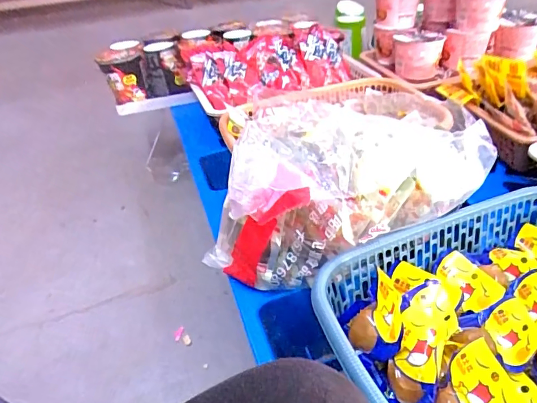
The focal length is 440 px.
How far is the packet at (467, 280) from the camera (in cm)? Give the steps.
Endpoints: (439, 261), (493, 304)
Real size ≈ 7.5 cm
Size in the image = √((493 - 439)² + (304 - 261)²) = 69 px
Depth = focal length · real size / size in the image = 440 · 7.5 / 69 = 47.8 cm
